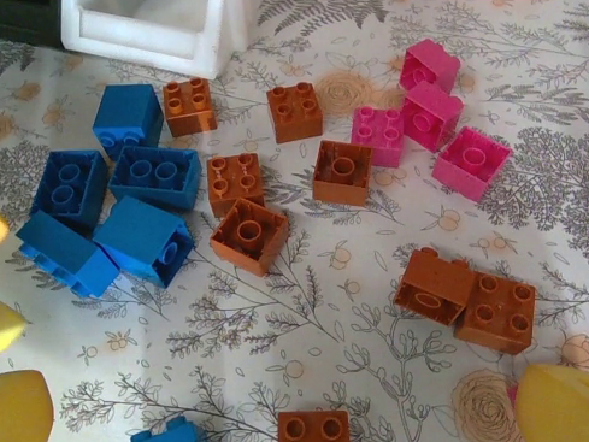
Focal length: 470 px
Q1. Turning the image 90 degrees clockwise, in which half would the blue brick near 59,249 land, top or bottom?
A1. Top

Q2. If every pixel's x is replaced by image width minus x, does the blue brick near 59,249 then sit to the right or left of the brown-orange lego near 313,438?
A2. Right

